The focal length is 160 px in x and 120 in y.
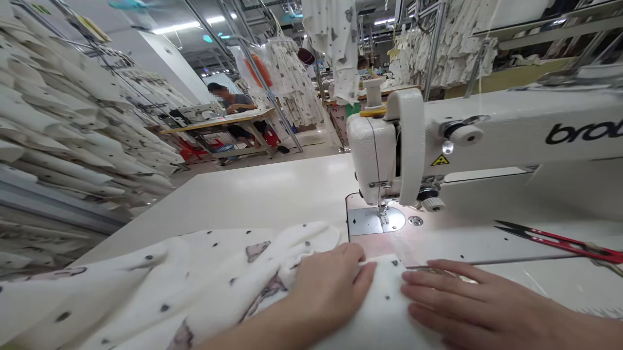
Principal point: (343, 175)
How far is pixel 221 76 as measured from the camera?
2.757 metres

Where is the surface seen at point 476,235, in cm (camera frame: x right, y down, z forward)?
(18.7, 11.2, 21.9)

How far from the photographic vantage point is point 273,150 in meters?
2.263

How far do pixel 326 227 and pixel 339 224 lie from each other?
0.082 ft

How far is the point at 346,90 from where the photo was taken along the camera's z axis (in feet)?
2.703

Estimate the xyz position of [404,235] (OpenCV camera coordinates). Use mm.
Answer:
(91, 122, 238)

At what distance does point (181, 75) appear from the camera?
349.8cm

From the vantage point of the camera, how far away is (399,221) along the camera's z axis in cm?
26.1

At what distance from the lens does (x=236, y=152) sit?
194.7 cm

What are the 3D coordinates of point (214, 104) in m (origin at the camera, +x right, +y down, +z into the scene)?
(-1.447, -1.031, 1.712)

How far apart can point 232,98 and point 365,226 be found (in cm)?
259.7

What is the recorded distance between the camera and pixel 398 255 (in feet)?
0.690

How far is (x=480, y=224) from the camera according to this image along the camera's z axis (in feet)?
0.766

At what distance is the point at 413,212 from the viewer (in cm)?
27.1
